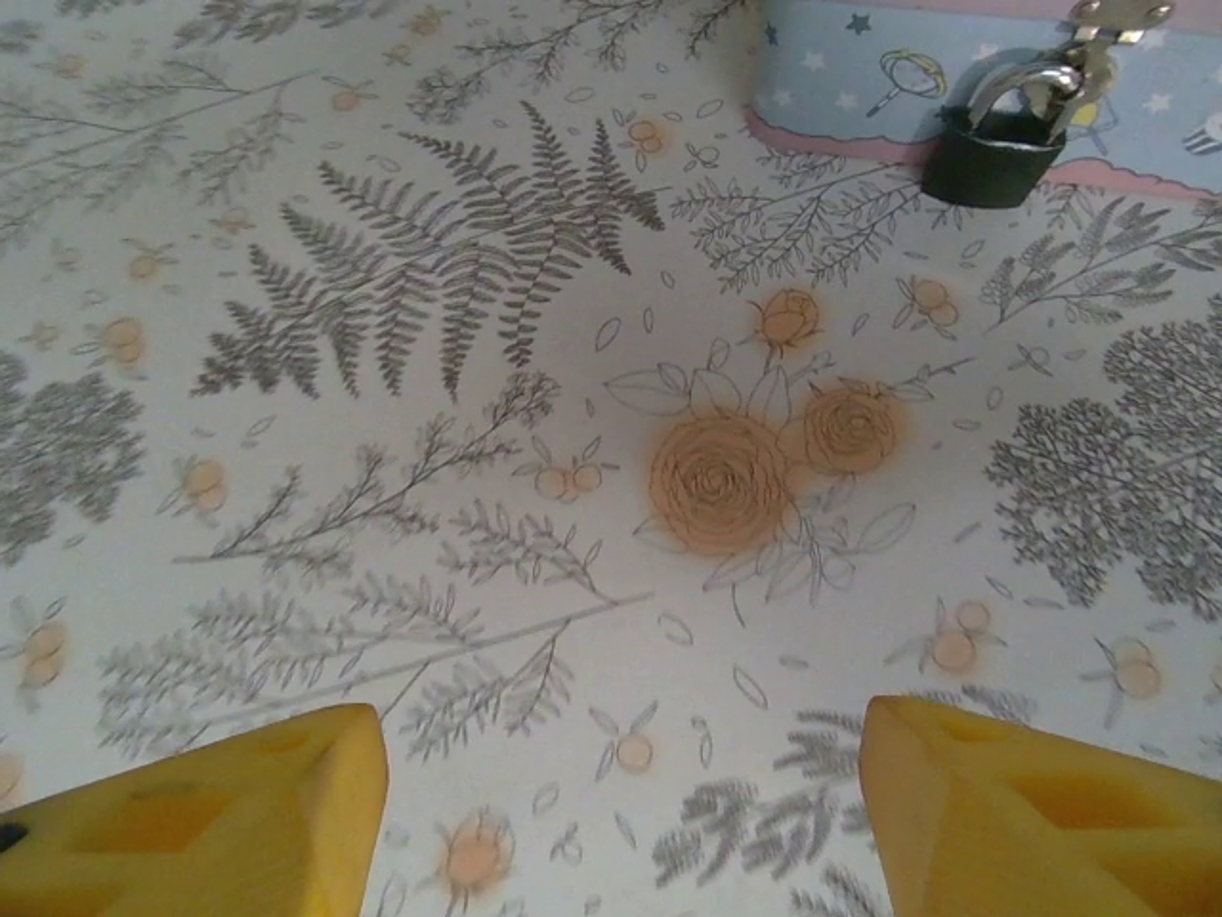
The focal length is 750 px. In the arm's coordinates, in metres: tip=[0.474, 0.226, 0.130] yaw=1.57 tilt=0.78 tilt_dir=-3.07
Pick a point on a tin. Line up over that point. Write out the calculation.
Tin: pixel (860, 67)
Going straight down, the gripper lands at: (651, 732)
Gap right in the image ≈ 0.066 m
Gap up in the image ≈ 0.177 m
Image right, in the arm's axes = (cos(yaw), sin(yaw)) = (cos(1.57), sin(1.57)) = (0.001, 1.000)
Image up, in the arm's axes = (-sin(yaw), cos(yaw)) = (-1.000, 0.001)
Move = gap right × image right + gap up × image up = 0.066 × (0.001, 1.000) + 0.177 × (-1.000, 0.001) = (-0.177, 0.066) m
New position = tip + move = (0.474, 0.226) + (-0.177, 0.066) = (0.297, 0.292) m
Length of the move = √((-0.177)² + 0.066²) = 0.189 m
Already lined up (within 0.02 m)? 0.189 ≥ 0.02, so no
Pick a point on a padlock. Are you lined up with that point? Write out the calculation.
Padlock: pixel (990, 159)
Going straight down, the gripper lands at: (651, 732)
Gap right in the image ≈ 0.106 m
Gap up in the image ≈ 0.158 m
Image right, in the arm's axes = (cos(yaw), sin(yaw)) = (cos(1.57), sin(1.57)) = (0.001, 1.000)
Image up, in the arm's axes = (-sin(yaw), cos(yaw)) = (-1.000, 0.001)
Move = gap right × image right + gap up × image up = 0.106 × (0.001, 1.000) + 0.158 × (-1.000, 0.001) = (-0.158, 0.106) m
New position = tip + move = (0.474, 0.226) + (-0.158, 0.106) = (0.316, 0.332) m
Length of the move = √((-0.158)² + 0.106²) = 0.190 m
Lined up (within 0.02 m)? 0.190 ≥ 0.02, so no
